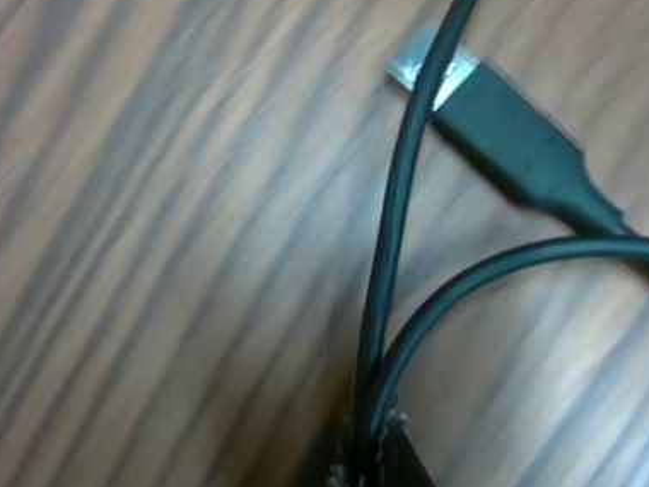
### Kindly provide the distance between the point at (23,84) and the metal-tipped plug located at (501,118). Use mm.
91mm

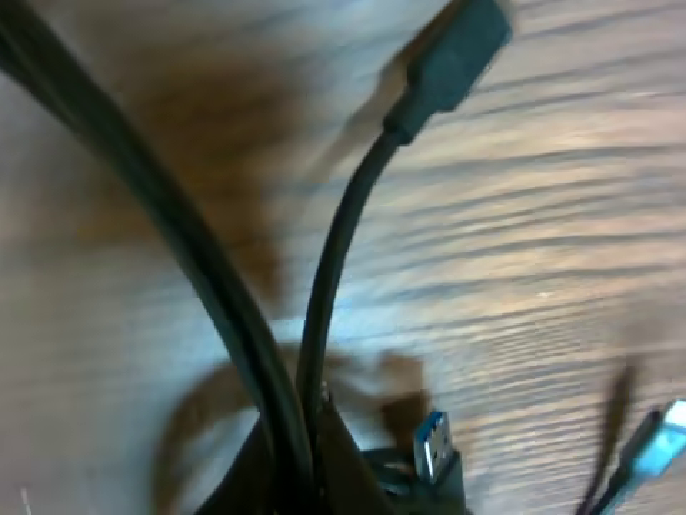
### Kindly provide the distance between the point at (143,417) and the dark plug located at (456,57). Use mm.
112mm

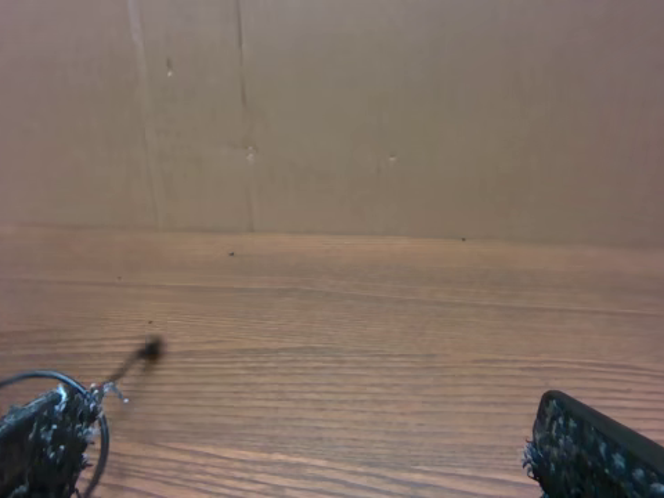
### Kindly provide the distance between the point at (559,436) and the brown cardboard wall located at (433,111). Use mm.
530mm

